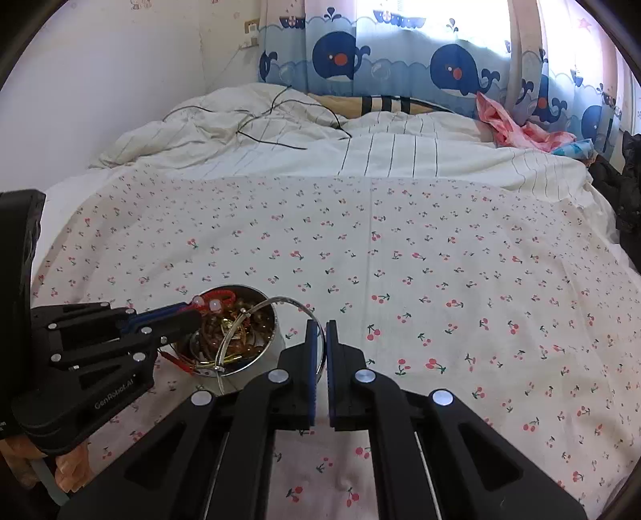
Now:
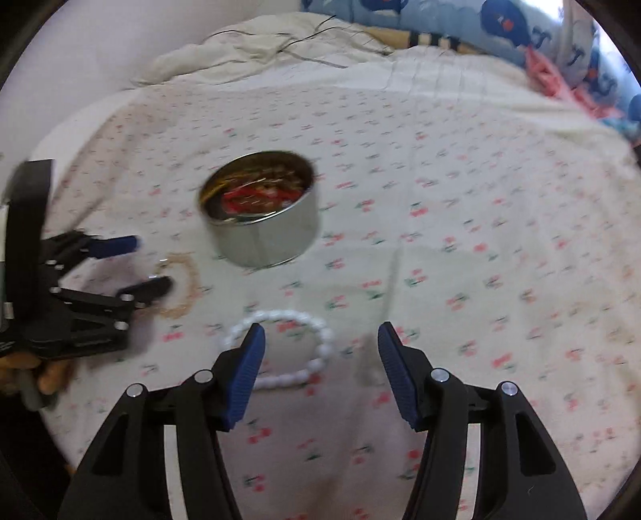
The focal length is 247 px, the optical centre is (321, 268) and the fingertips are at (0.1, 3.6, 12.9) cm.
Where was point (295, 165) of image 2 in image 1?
[259, 300]
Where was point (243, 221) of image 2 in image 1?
[218, 367]
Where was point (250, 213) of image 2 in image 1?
[223, 355]
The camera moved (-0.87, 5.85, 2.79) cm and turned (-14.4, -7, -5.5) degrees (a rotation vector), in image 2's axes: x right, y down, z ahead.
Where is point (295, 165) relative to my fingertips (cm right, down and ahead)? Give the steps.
Same point in image 1: (259, 300)
Lens distortion: too large to triangulate
Depth ≈ 20.3 cm
Right of the camera ≈ -2.3 cm
Down from the camera ≈ -9.0 cm
From the fingertips = (right, down, depth) − fingertips = (-2.3, -9.0, 20.3) − (0.1, 3.6, 12.9) = (-2.4, -12.6, 7.4) cm
If I closed now, would that point be between the fingertips? no
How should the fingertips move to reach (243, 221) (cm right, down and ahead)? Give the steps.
Same point in image 1: (218, 367)
Lens distortion: too large to triangulate
Depth ≈ 16.9 cm
Right of the camera ≈ -5.6 cm
Down from the camera ≈ -3.4 cm
From the fingertips = (right, down, depth) − fingertips = (-5.6, -3.4, 16.9) − (0.1, 3.6, 12.9) = (-5.7, -7.0, 4.0) cm
If I closed now, would that point be between the fingertips? no
